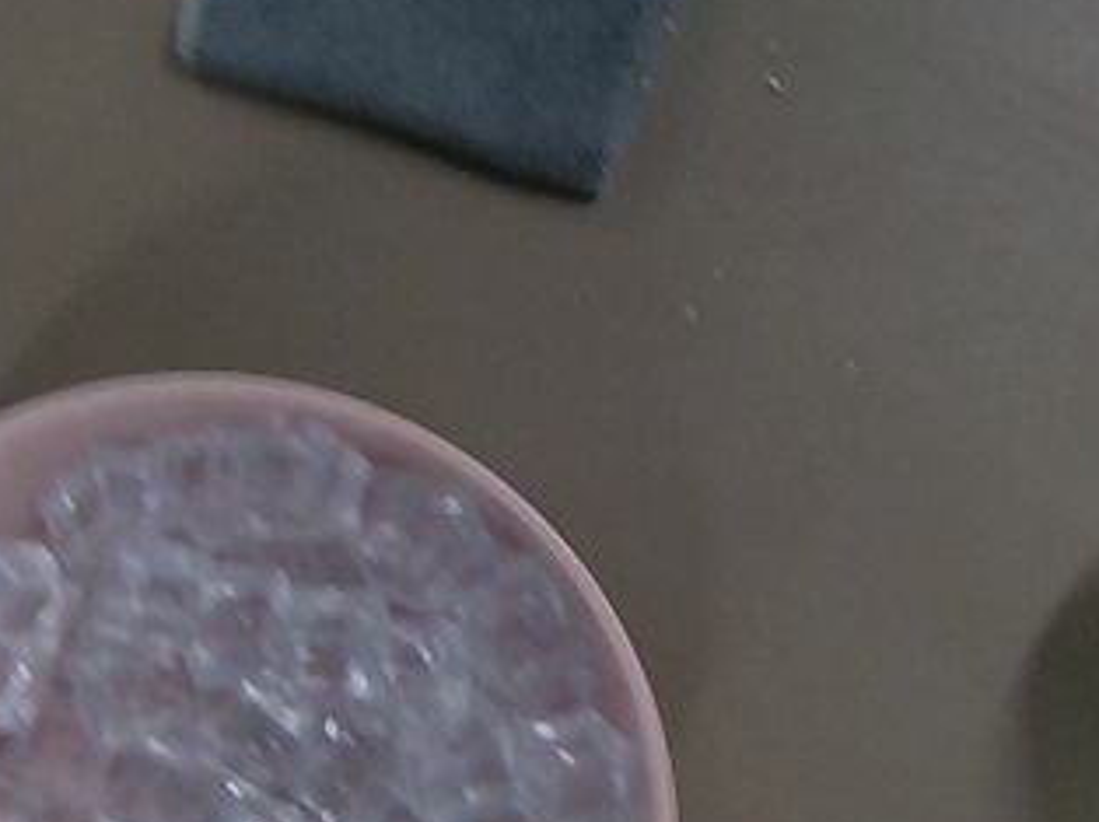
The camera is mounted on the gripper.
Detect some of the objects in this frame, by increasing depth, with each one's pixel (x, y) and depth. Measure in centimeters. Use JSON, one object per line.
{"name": "clear plastic cube", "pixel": [425, 540], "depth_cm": 36.1}
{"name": "clear plastic cube", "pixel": [106, 494], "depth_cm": 36.4}

